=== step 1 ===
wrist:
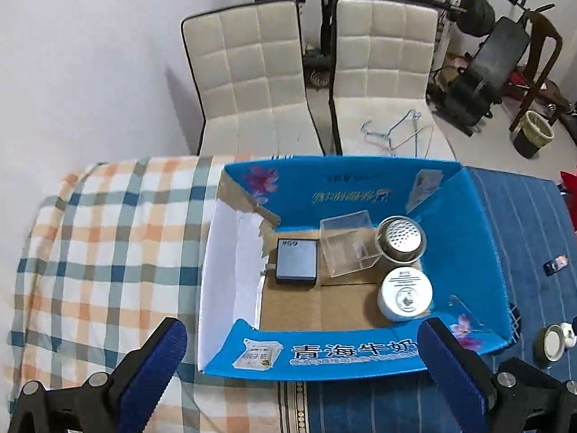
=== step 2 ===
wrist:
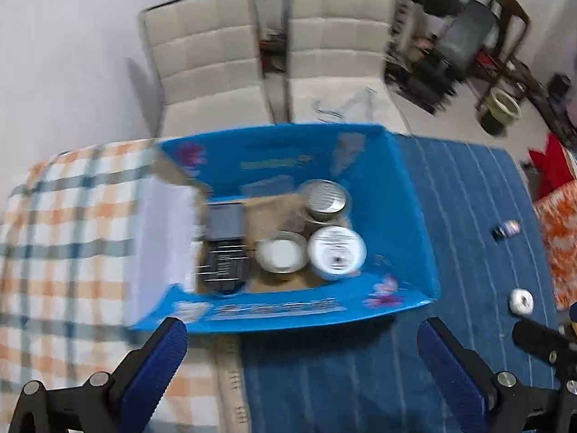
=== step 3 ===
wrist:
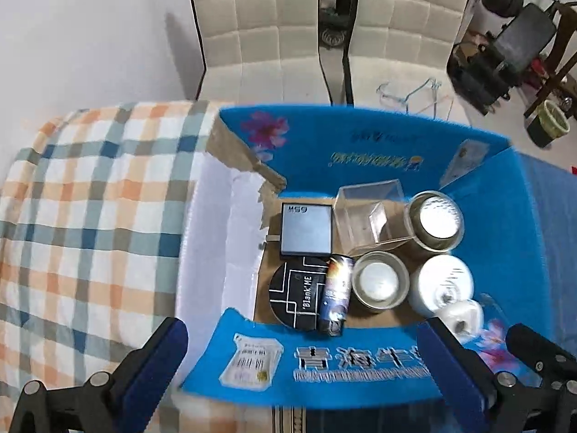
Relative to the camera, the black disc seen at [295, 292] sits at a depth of 0.27 metres.
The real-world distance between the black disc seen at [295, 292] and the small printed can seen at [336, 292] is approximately 0.04 metres.
